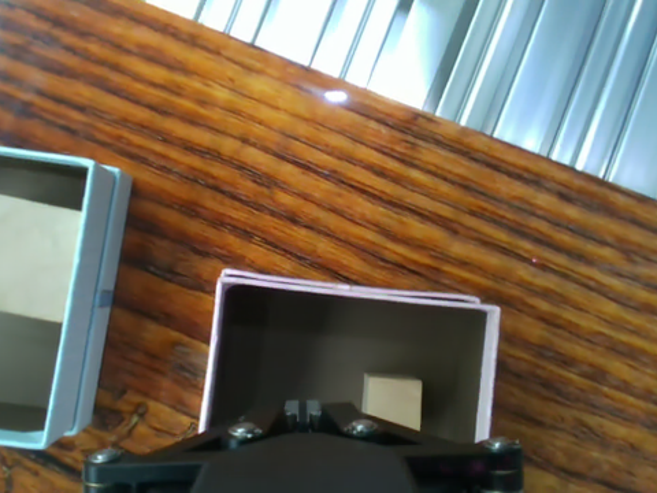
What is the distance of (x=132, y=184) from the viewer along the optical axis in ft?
1.264

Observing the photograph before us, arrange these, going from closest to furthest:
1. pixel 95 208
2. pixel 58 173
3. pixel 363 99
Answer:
pixel 95 208 → pixel 58 173 → pixel 363 99

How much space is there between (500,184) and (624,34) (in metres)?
0.130

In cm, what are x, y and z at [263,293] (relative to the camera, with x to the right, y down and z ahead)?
(-4.0, 2.9, 37.8)

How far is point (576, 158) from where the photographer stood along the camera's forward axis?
403 mm

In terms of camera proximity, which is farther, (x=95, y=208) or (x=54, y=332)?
(x=54, y=332)

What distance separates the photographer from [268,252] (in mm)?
388

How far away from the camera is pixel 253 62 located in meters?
0.392

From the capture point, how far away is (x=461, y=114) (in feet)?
1.312

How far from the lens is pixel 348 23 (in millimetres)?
398

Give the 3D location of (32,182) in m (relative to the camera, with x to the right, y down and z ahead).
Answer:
(-0.180, -0.039, 0.374)

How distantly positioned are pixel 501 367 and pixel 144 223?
0.793 ft

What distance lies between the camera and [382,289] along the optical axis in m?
0.363

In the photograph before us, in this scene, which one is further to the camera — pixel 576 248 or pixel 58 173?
pixel 576 248

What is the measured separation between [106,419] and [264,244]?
14.4 cm

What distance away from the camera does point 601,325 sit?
398 mm

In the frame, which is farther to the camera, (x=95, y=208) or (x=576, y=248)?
(x=576, y=248)

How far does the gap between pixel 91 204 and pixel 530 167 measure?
26.7cm

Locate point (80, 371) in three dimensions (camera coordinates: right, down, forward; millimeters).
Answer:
(-138, 70, 343)

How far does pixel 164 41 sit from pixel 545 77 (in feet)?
0.805

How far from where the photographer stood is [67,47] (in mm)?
385

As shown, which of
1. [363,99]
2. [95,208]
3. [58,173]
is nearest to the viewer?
[95,208]

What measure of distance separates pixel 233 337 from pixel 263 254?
0.055 m
